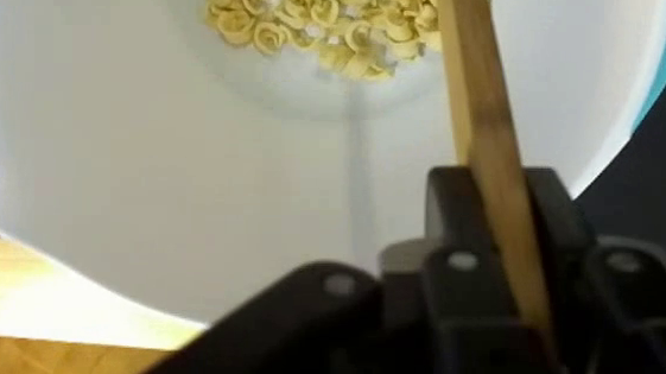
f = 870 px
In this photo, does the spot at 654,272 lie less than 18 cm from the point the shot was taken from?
yes
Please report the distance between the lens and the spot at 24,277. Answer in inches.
27.8 in
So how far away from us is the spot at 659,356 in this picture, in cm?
10.0 cm
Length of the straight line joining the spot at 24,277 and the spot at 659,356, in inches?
26.4 in
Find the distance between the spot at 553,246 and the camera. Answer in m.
0.142 m
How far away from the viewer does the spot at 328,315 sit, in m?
0.114 m
